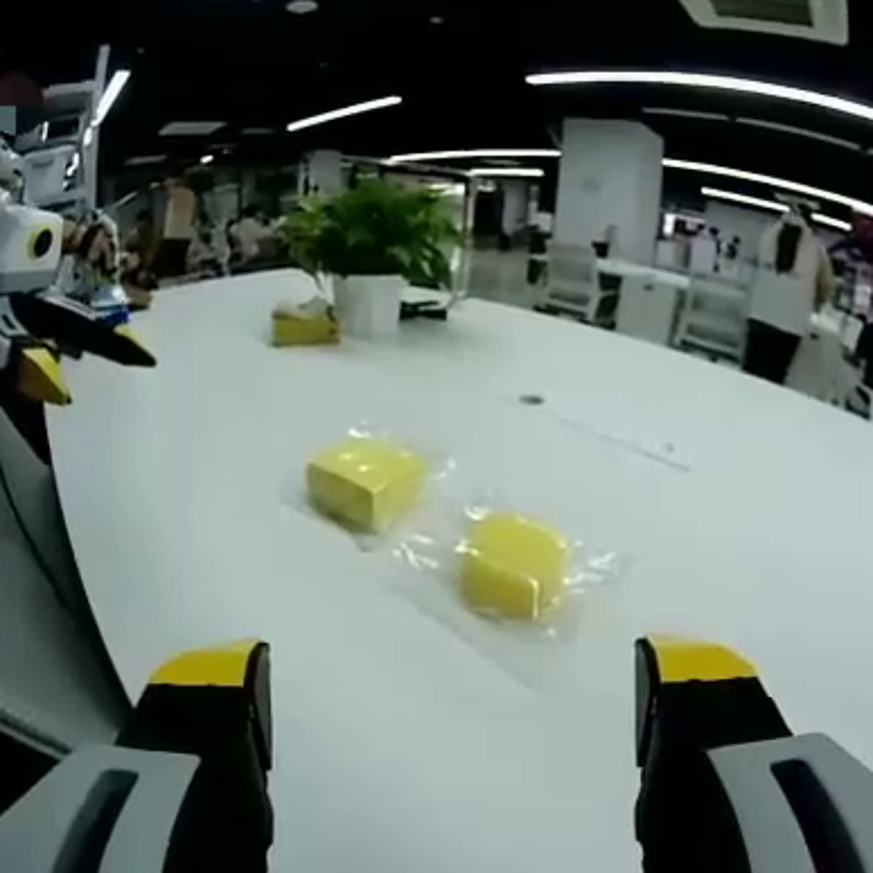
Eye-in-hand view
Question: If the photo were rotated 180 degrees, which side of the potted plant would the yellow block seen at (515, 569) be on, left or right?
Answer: left

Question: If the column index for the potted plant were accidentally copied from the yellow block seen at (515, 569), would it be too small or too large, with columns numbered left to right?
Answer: too large

